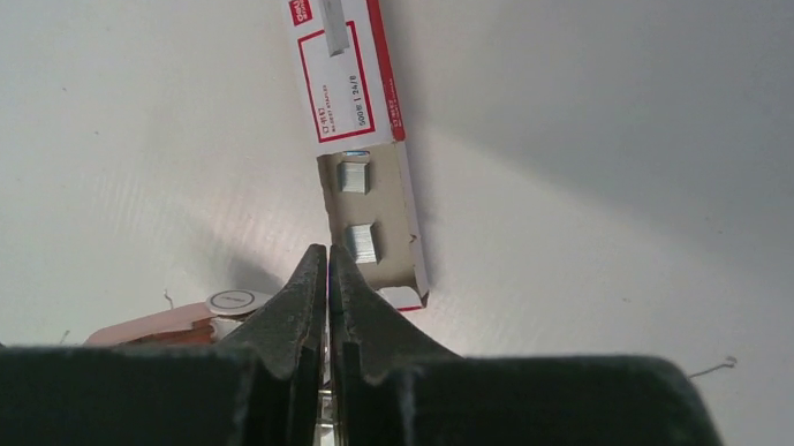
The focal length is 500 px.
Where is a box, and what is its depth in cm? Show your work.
Position in the image: (333, 15)
Opposite edges: (316, 150), (404, 133)
Span in the image = √((404 − 316)² + (150 − 133)²) = 90 px
Actual span ≈ 3.7 cm
Depth = focal length × actual span ÷ span in the image = 500 × 3.7 ÷ 90 = 20.6 cm
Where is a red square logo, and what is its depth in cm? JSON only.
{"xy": [299, 4], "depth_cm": 19.5}
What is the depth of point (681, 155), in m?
0.17
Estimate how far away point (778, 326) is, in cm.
16.7
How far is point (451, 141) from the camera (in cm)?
19.7
